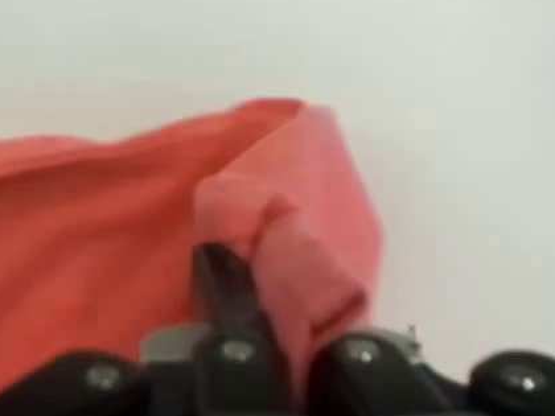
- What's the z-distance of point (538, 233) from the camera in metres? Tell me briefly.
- The estimated depth of point (538, 233) from the camera is 0.256 meters.
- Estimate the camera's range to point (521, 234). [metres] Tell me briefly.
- Seen from the camera, point (521, 234) lies at a depth of 0.255 meters.
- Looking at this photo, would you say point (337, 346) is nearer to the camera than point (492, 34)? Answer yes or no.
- yes
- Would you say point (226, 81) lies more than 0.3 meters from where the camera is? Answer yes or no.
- no
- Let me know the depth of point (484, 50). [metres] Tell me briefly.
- From the viewpoint of this photo, point (484, 50) is 0.246 meters away.
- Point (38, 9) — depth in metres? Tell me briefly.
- From the viewpoint of this photo, point (38, 9) is 0.228 meters away.
